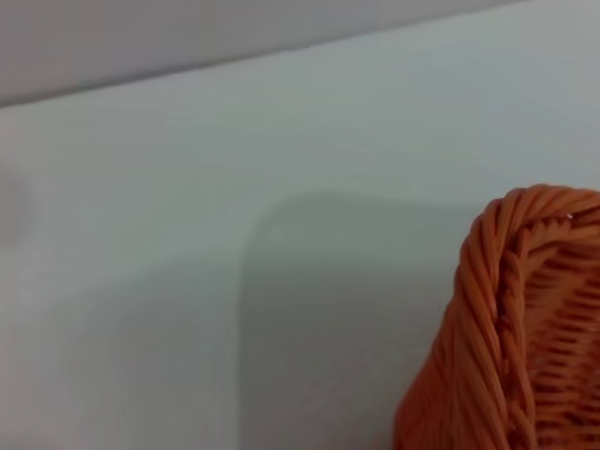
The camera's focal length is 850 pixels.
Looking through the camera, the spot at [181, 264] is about 27.4 cm away.
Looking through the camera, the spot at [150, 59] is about 29.4 cm away.
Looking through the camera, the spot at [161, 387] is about 25.6 cm away.
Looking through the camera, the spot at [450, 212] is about 32.2 cm away.
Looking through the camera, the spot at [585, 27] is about 39.2 cm away.
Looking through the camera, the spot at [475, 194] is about 33.0 cm away.
